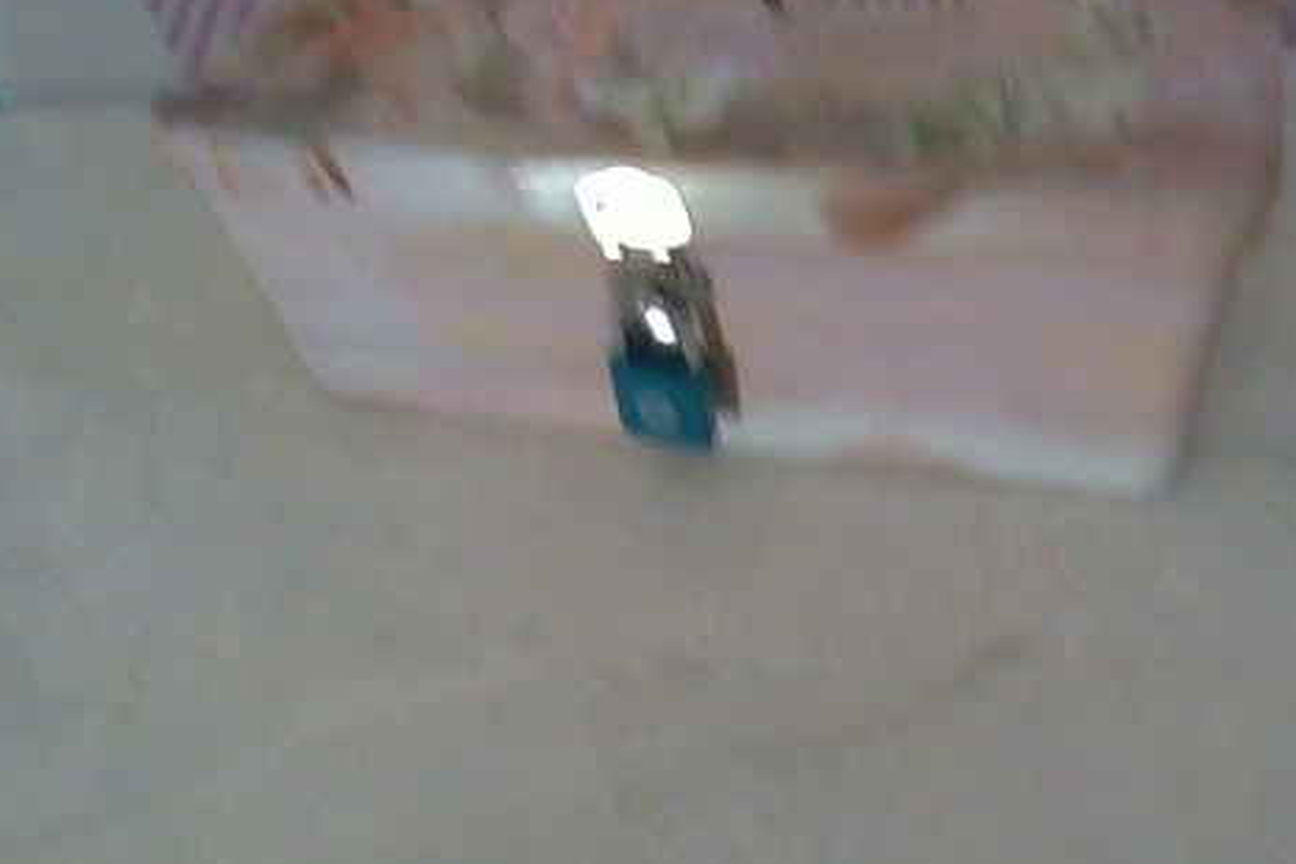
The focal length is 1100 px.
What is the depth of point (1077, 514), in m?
0.262
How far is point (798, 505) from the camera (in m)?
0.273
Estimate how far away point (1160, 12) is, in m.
0.232
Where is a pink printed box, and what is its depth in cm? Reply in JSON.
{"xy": [962, 137], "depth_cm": 21.3}
